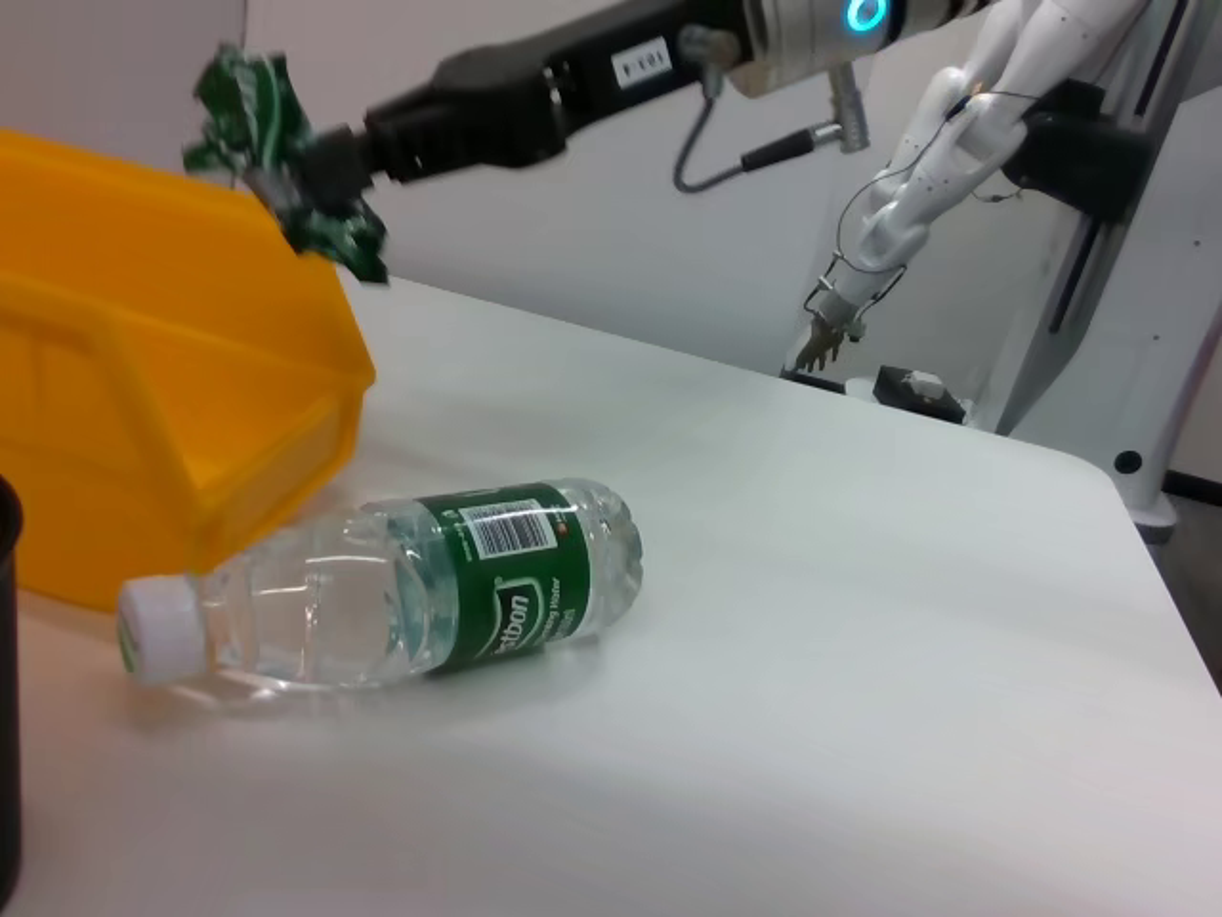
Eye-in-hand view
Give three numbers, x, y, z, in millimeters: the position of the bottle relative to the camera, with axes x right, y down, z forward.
(-71, 42, 377)
